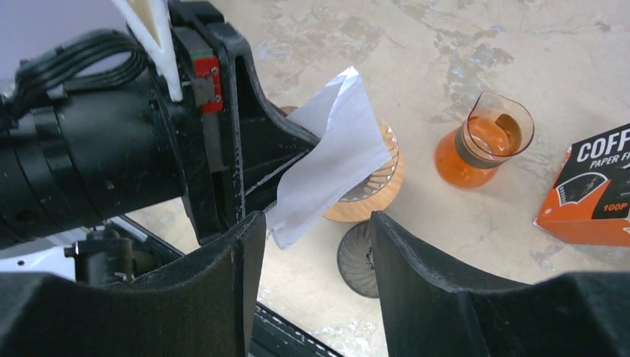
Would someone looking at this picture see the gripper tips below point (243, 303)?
no

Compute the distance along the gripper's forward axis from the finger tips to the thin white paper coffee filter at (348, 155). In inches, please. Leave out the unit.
2.5

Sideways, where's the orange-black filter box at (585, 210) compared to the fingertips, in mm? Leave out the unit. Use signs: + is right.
308

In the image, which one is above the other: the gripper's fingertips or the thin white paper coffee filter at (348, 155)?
the thin white paper coffee filter at (348, 155)

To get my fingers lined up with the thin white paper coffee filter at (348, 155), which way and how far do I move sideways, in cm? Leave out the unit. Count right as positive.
2.0

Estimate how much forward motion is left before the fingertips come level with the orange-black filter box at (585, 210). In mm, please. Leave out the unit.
125

